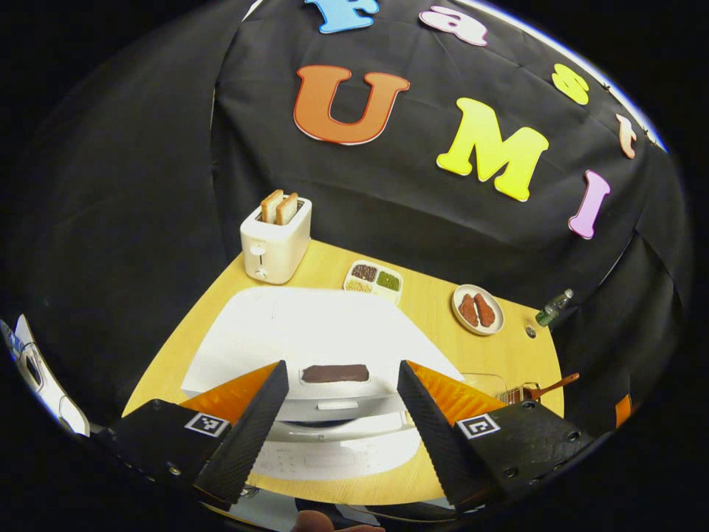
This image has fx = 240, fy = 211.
The actual distance between the surface at column 442, row 318 and the surface at column 213, row 242 is close to 824 mm.
Measured in 3D, the distance from the surface at column 219, row 136 to the toaster at column 275, row 240 is 497 mm.
Seen from the camera, the surface at column 213, row 242 lies at a depth of 768 mm.
Of the surface at column 516, row 126 and the surface at column 219, row 136, the one nearer the lens is the surface at column 516, row 126.
Of the surface at column 303, row 128 and the toaster at column 275, row 240, the camera is farther from the surface at column 303, row 128.
Along the camera's viewing axis, the surface at column 326, row 92 is 480 mm out.
The depth at the surface at column 317, row 105 is 508 mm.
